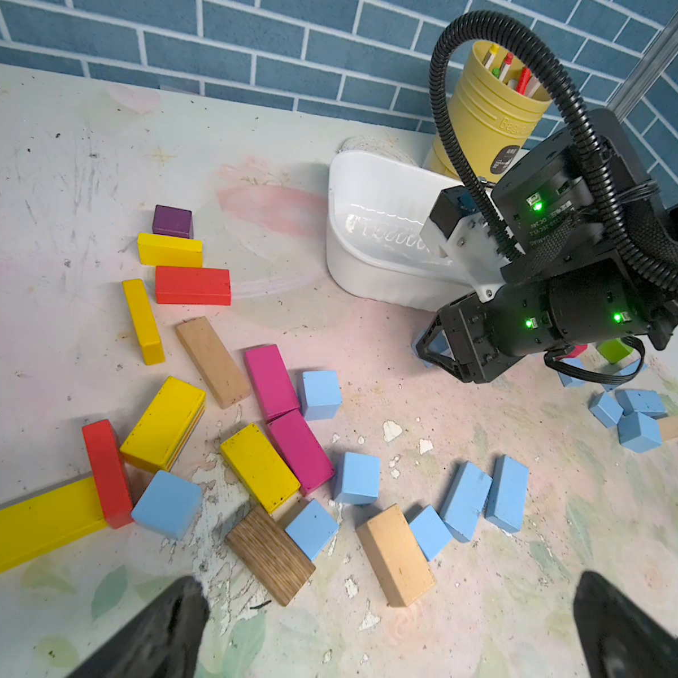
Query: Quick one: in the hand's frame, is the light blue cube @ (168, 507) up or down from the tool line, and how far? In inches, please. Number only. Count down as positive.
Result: 3.8
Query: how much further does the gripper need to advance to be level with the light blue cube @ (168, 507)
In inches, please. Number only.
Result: 4.5
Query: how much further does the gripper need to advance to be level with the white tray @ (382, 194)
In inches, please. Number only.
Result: 16.9
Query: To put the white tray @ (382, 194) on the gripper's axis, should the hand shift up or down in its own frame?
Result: up
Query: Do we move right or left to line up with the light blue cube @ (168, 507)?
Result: left
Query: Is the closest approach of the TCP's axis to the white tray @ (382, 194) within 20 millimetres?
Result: no
